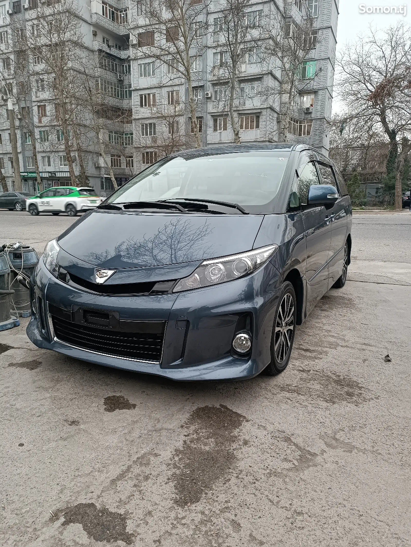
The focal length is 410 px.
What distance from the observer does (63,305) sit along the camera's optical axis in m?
2.59

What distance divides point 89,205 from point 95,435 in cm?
2223

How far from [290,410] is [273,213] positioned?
134cm

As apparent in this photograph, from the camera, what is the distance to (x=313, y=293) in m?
3.63

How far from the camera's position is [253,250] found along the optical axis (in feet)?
8.32

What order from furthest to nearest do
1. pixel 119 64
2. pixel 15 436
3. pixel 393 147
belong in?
pixel 119 64 > pixel 393 147 > pixel 15 436

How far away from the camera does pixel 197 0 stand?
3738cm

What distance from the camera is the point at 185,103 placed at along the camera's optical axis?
39281mm

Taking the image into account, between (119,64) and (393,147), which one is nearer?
(393,147)

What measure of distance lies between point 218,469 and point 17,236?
10.6m

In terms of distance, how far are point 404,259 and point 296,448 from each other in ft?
22.2

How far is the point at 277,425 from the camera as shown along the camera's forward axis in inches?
92.8

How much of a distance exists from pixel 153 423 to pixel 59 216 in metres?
21.3

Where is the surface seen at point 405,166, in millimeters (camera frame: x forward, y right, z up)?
(33562, 16436, 8793)

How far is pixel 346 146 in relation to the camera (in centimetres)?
3009

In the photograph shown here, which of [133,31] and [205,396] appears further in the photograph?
[133,31]

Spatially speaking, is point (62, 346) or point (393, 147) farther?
point (393, 147)

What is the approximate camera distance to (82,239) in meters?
2.93

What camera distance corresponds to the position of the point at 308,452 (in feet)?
6.97

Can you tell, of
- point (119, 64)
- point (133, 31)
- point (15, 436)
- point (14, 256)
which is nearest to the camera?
point (15, 436)

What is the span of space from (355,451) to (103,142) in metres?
39.0

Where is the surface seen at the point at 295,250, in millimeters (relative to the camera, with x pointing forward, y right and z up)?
(2967, 655, 164)

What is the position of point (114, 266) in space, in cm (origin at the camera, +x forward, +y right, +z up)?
(253, -56, 5)
